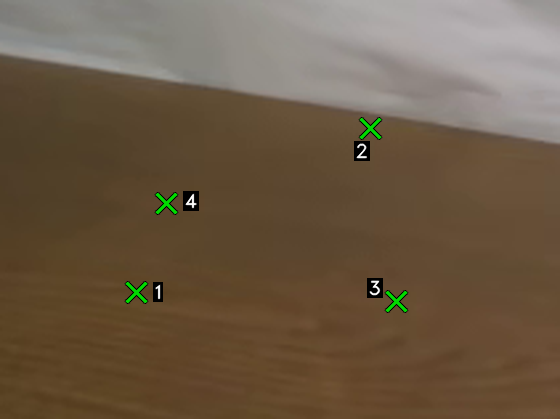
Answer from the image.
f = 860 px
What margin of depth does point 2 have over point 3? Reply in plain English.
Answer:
It's 180mm farther away.
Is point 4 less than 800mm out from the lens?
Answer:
yes
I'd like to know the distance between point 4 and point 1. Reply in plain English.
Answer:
89mm or so.
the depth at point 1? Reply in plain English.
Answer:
Approximately 431mm.
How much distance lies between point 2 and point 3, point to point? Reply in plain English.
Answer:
Estimated: 208mm.
